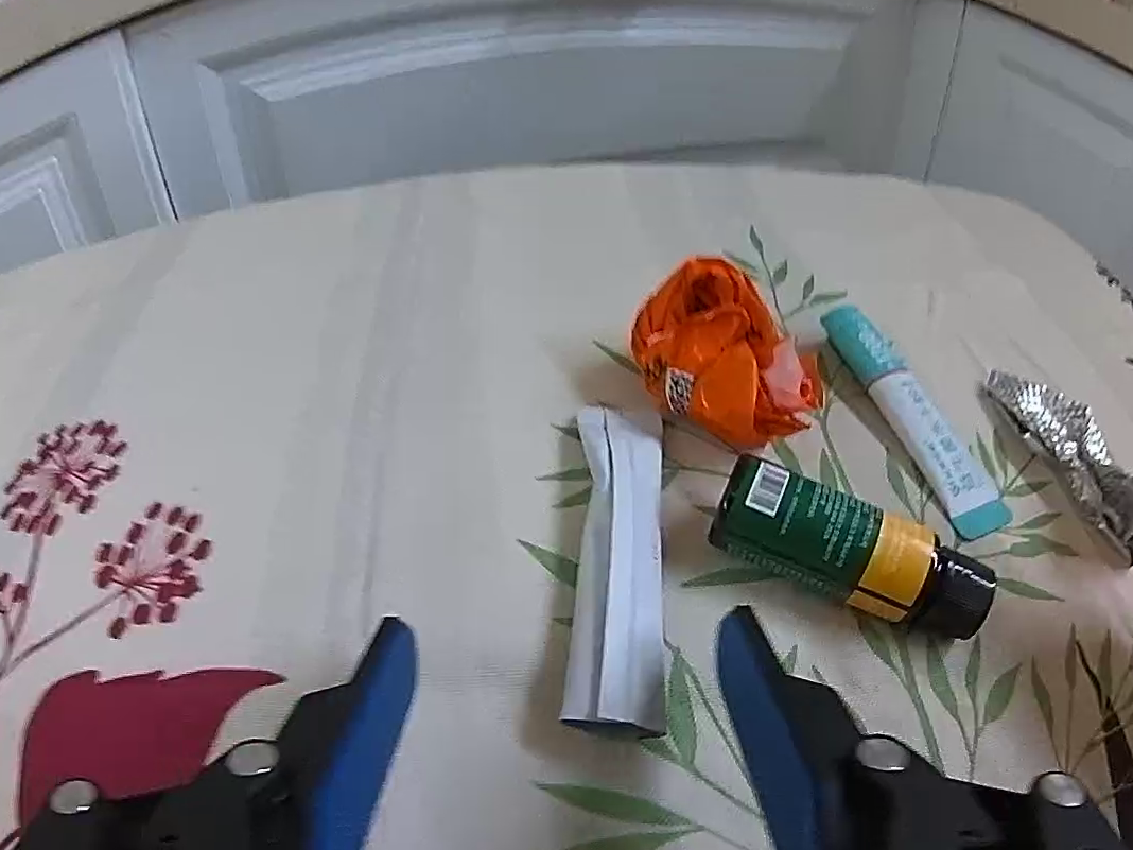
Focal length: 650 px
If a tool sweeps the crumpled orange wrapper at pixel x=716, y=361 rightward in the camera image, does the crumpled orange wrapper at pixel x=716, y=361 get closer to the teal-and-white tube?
Yes

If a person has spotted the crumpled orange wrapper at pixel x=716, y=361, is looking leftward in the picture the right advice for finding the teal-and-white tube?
No

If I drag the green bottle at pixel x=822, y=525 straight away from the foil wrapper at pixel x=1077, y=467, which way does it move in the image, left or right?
Left

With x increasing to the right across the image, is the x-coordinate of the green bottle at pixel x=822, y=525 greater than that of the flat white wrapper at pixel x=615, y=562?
Yes

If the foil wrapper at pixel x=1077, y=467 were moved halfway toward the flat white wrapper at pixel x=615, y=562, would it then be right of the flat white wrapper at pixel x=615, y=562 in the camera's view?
Yes

